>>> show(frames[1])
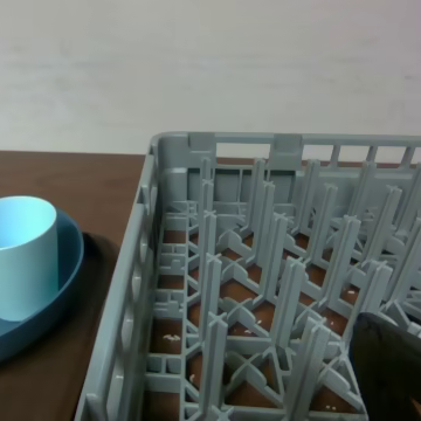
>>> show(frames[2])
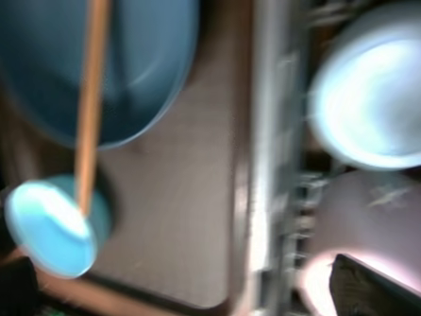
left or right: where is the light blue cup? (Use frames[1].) Left
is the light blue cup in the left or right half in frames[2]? Left
